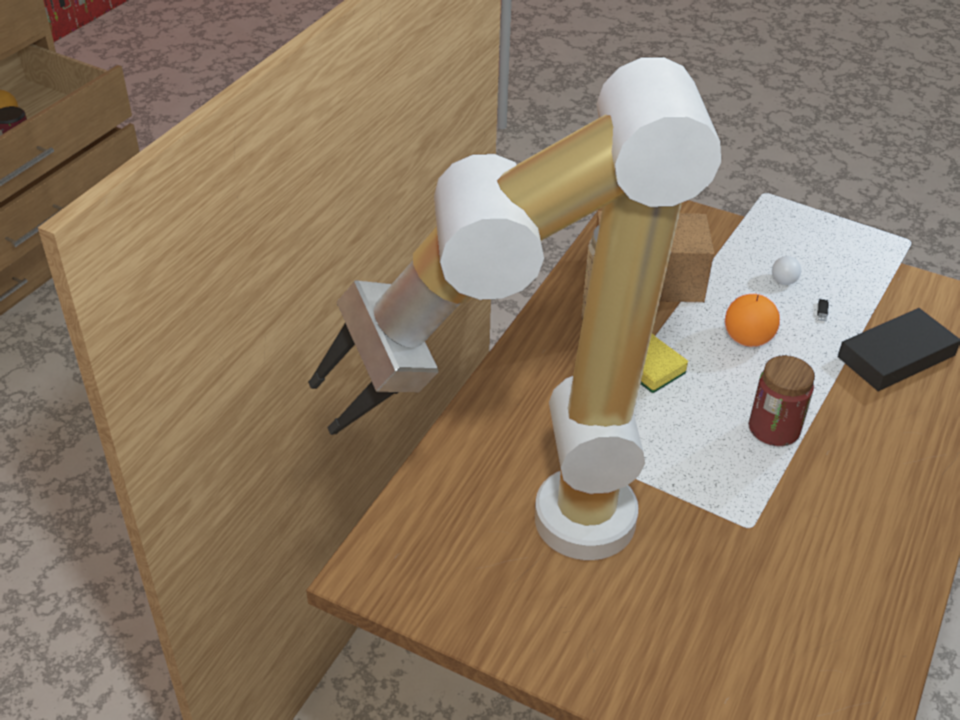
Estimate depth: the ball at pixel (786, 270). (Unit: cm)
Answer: The ball at pixel (786, 270) appears at a camera distance of 171 centimetres.
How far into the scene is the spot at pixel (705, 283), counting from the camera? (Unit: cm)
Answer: From the viewpoint of this photo, the spot at pixel (705, 283) is 168 centimetres away.
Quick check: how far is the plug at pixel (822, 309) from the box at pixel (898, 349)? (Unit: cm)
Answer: The straight-line distance between the plug at pixel (822, 309) and the box at pixel (898, 349) is 13 centimetres.
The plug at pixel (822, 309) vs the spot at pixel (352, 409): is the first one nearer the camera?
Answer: Nope.
